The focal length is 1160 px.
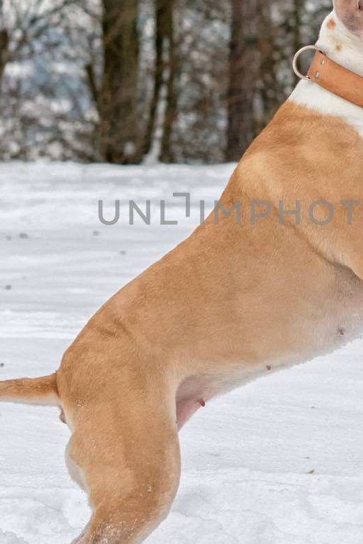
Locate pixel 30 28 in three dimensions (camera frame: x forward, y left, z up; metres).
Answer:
(17.82, 2.32, 3.75)

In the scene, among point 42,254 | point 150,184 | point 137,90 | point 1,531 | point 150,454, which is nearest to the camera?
point 150,454

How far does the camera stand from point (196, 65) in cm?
2036

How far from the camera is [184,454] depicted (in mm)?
4261

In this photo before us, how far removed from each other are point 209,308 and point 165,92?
1559 cm

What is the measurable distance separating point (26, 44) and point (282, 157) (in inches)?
513

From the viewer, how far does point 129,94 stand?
1564cm

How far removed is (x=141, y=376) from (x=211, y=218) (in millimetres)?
562

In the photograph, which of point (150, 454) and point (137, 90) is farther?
point (137, 90)

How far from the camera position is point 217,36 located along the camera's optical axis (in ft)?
67.7

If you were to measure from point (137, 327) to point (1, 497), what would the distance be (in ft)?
3.28

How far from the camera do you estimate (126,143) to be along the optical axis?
15984 millimetres

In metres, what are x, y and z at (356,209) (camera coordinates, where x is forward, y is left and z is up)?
(3.17, -0.48, 0.17)

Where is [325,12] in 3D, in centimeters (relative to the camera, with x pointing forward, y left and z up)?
(1990, -250, 453)

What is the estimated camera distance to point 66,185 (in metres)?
11.1

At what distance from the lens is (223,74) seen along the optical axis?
17296mm

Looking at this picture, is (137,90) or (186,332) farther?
(137,90)

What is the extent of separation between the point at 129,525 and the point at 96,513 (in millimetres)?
90

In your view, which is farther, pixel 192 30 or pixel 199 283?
pixel 192 30

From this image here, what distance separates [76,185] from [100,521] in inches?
327

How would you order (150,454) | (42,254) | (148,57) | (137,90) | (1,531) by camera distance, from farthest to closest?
(148,57), (137,90), (42,254), (1,531), (150,454)

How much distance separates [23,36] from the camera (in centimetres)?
1528

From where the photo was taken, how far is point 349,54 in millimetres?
3425
